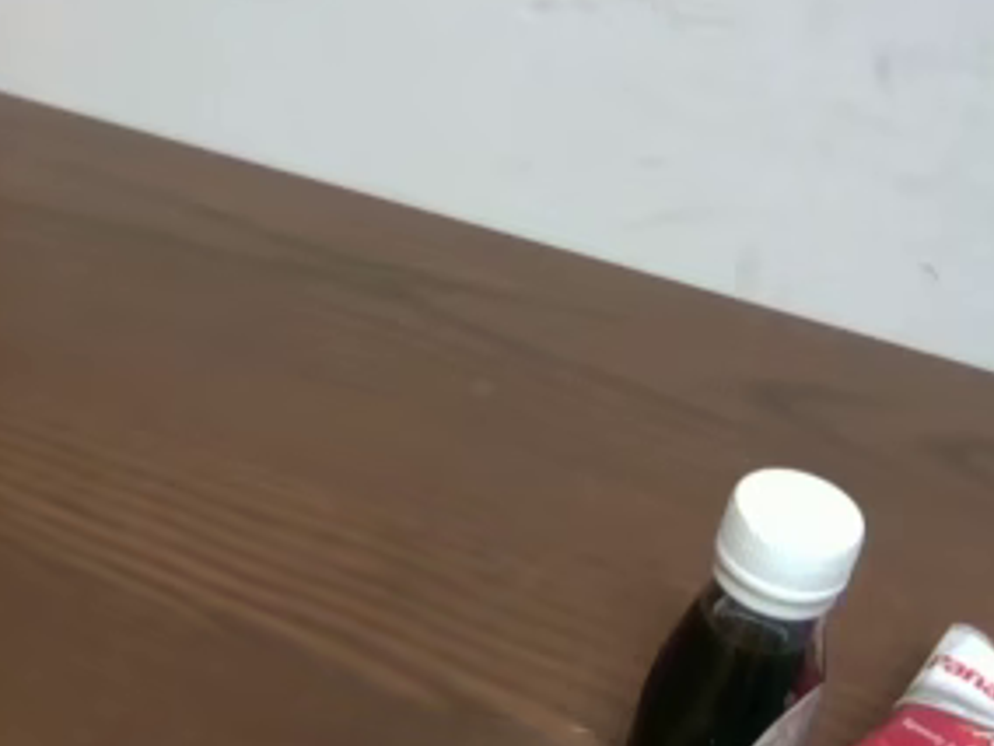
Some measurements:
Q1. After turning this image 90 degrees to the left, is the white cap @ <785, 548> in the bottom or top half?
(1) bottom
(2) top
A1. (2)

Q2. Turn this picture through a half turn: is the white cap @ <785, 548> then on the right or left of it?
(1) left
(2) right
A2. (1)

